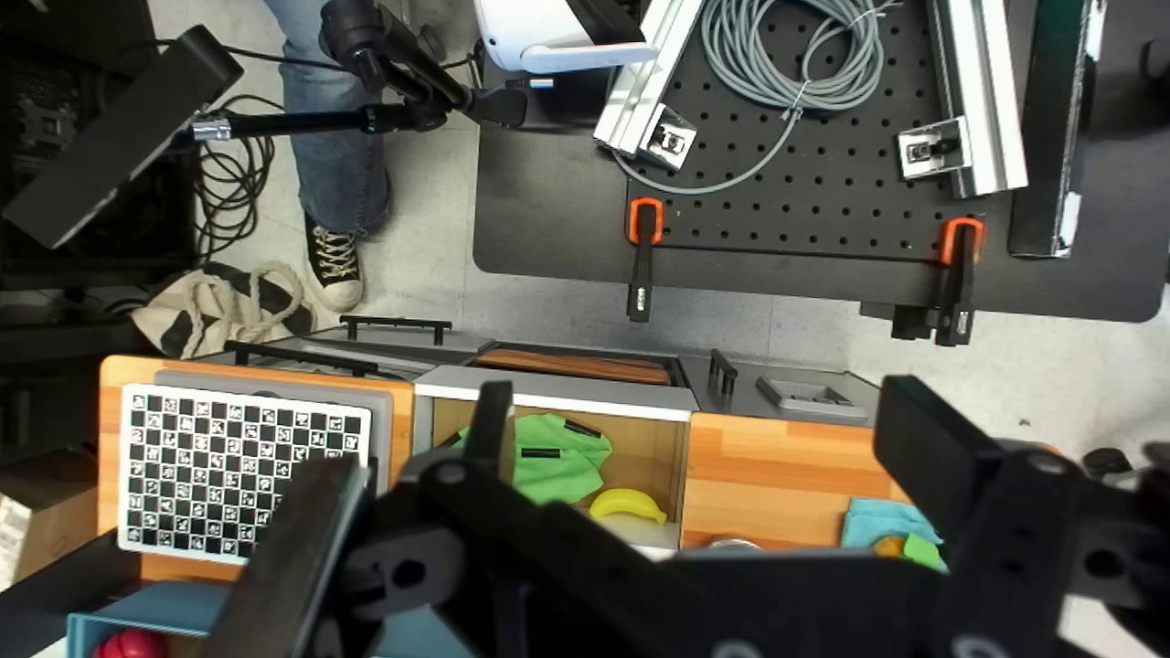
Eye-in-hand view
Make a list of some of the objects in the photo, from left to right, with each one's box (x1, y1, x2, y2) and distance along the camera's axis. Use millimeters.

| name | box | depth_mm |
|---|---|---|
| cardboard box | [0, 451, 97, 590] | 1036 |
| blue cloth | [265, 0, 389, 236] | 1163 |
| open wooden drawer | [413, 366, 696, 550] | 855 |
| yellow toy banana | [590, 488, 666, 525] | 851 |
| gray coiled cable | [615, 0, 900, 196] | 558 |
| orange and black clamp | [627, 197, 665, 323] | 587 |
| black perforated metal plate | [628, 0, 1006, 260] | 574 |
| blue cloth | [841, 498, 942, 548] | 726 |
| orange and black clamp | [935, 218, 985, 346] | 555 |

